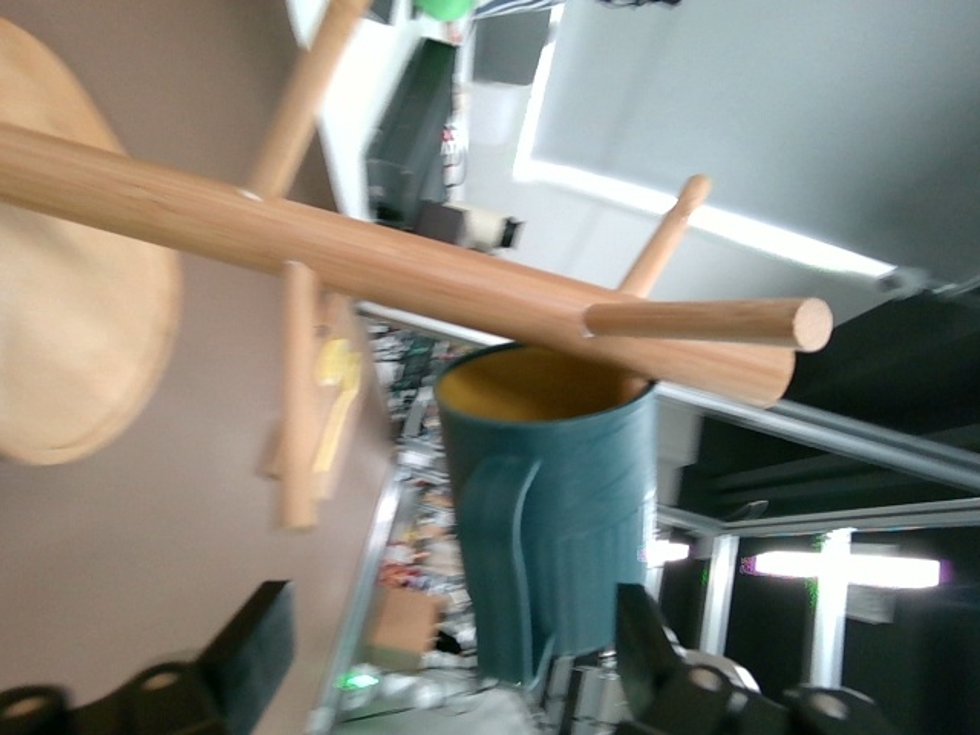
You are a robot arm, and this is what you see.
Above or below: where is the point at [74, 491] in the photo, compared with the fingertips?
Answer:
Above
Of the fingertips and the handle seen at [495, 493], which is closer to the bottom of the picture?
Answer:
The fingertips
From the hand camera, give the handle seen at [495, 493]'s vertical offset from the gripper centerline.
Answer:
Up by 0.027 m
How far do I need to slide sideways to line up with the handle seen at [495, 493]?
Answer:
Right by 0.010 m
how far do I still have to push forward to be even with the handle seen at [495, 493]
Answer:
0.009 m
